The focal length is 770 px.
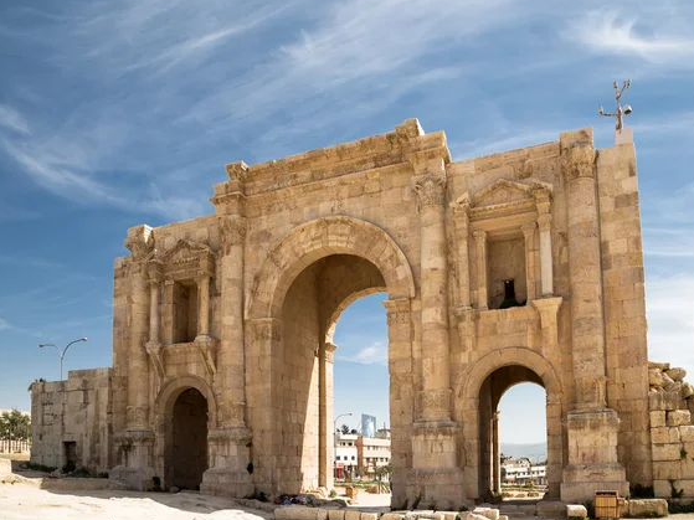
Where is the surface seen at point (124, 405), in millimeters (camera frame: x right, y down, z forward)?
(-6771, 4426, 23536)

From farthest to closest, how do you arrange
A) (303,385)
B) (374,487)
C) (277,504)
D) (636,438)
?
1. (374,487)
2. (303,385)
3. (277,504)
4. (636,438)

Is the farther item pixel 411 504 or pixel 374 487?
pixel 374 487

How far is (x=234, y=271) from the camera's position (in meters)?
21.8

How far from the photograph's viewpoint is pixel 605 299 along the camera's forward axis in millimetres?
17413

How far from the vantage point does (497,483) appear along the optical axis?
73.3 feet

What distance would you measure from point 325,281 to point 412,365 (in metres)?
7.05

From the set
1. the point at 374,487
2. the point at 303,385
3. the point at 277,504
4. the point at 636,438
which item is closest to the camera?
the point at 636,438

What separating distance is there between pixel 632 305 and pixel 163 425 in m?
13.5

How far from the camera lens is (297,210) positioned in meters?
21.8

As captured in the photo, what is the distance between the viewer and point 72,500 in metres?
16.5

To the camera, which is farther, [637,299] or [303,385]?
[303,385]

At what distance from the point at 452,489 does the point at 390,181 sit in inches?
313

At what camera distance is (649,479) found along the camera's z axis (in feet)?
53.7

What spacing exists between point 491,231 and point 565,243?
188 centimetres

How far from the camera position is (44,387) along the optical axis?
83.3ft

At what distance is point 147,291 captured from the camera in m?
23.6

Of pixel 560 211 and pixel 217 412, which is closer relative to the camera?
pixel 560 211

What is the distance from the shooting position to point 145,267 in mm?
23603

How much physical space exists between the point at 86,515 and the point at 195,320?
9213 millimetres

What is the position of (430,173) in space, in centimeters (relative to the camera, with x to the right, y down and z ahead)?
(210, -219, 1948)

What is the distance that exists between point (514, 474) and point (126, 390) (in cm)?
5924

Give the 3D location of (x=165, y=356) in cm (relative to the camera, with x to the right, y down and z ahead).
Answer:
(-534, 285, 2277)
